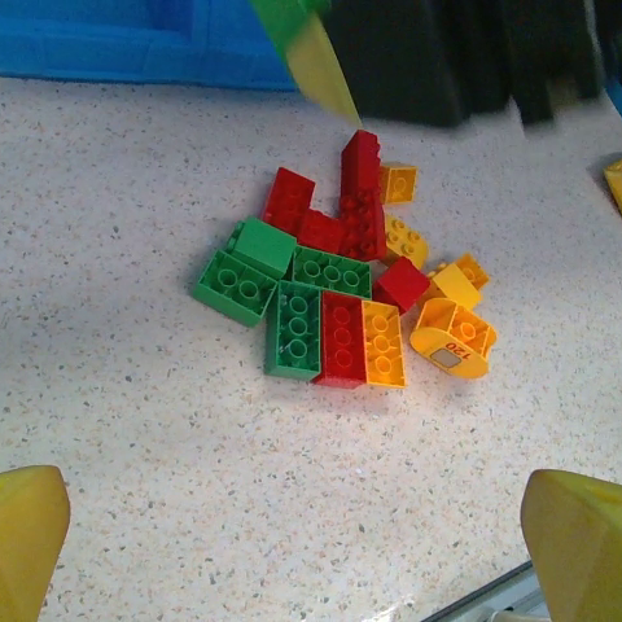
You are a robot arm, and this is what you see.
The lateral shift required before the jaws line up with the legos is 3.6 cm right.
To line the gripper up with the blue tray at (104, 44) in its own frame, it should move 13.0 cm left and 7.9 cm up.
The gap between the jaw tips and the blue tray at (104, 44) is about 34.8 cm.
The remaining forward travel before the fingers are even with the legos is 26.0 cm.
